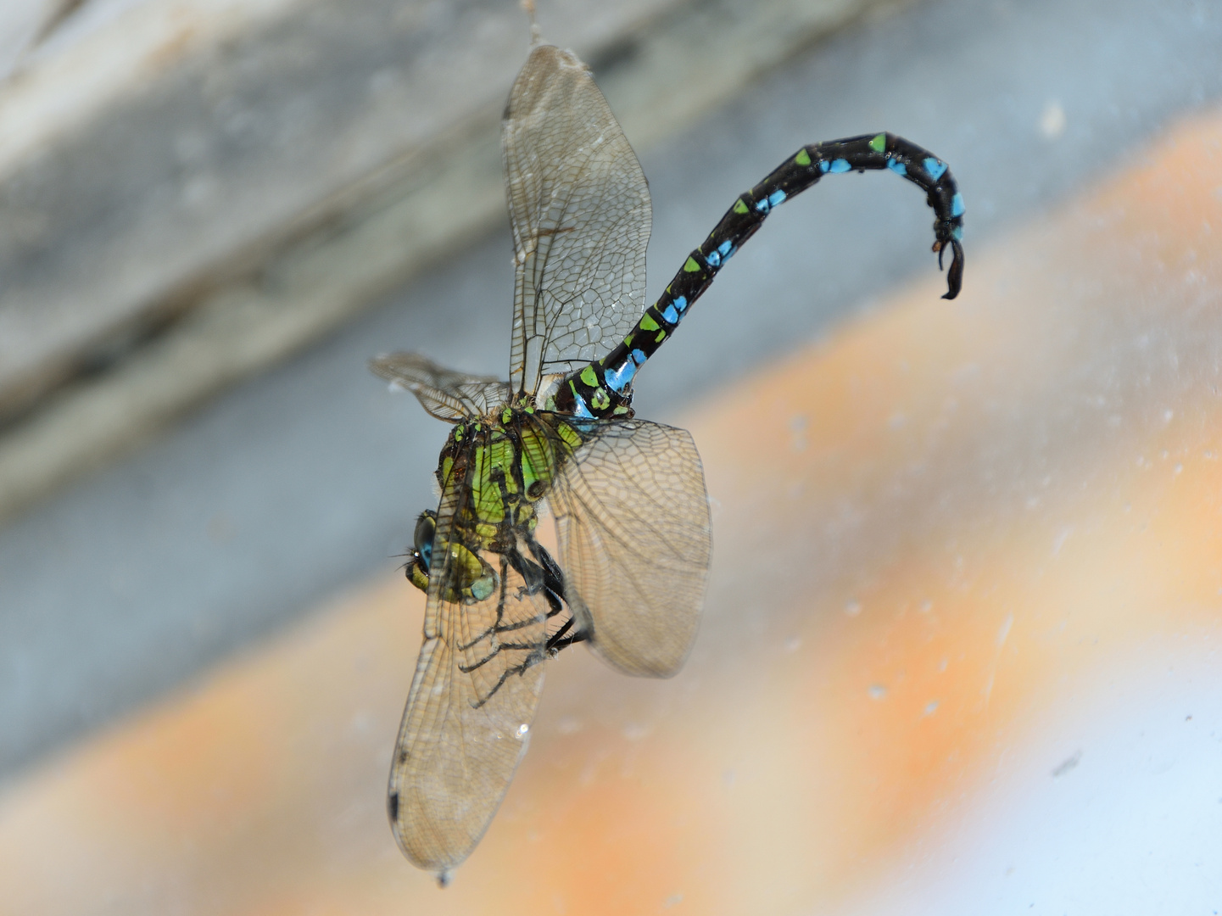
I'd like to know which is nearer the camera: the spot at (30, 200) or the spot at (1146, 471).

The spot at (1146, 471)

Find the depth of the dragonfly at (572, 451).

10.5cm

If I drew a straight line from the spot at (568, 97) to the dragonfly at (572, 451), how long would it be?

3.6cm

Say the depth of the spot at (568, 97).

11.3cm

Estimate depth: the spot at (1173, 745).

10.6cm

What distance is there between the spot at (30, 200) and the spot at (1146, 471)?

14.2cm

